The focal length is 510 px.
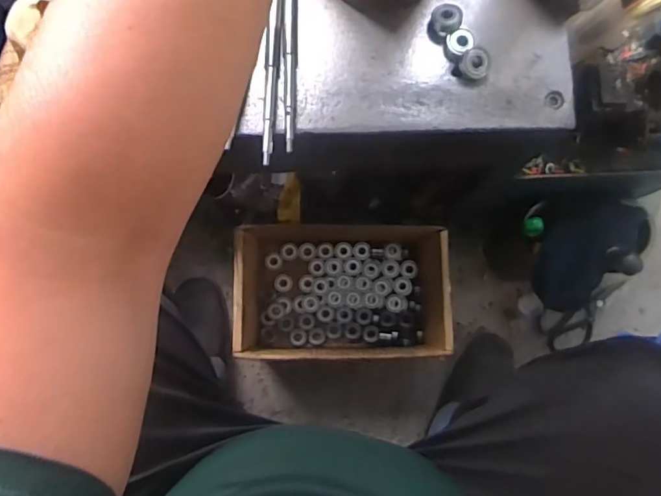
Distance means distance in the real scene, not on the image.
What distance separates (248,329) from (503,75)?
0.452 m

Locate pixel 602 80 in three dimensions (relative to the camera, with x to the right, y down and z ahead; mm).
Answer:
(328, -201, 609)

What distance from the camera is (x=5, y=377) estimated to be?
0.610 ft

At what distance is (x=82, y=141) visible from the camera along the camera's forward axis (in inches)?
7.44

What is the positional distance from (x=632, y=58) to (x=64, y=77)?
0.661m

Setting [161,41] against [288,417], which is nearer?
[161,41]

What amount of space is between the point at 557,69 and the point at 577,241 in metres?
0.302

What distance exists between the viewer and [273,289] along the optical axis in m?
0.878

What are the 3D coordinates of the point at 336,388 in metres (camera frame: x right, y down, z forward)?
(0.010, 0.238, 0.865)

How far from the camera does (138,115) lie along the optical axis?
19.9 cm

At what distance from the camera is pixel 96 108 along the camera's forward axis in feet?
0.622

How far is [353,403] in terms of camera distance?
0.863 metres

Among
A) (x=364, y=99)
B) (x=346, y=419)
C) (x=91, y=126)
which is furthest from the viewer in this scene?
(x=346, y=419)

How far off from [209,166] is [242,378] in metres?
0.661

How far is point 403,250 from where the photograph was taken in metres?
0.873

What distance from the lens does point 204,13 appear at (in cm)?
21.2

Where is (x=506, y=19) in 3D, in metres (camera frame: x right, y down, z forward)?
(0.184, -0.237, 0.528)

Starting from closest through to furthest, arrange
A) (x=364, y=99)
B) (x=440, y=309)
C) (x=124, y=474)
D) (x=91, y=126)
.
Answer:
(x=91, y=126)
(x=124, y=474)
(x=364, y=99)
(x=440, y=309)

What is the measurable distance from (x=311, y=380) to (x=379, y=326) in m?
0.149

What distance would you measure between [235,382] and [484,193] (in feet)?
1.651

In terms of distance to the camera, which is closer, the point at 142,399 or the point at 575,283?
the point at 142,399

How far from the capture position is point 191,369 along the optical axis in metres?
0.521

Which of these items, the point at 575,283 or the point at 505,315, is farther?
the point at 505,315
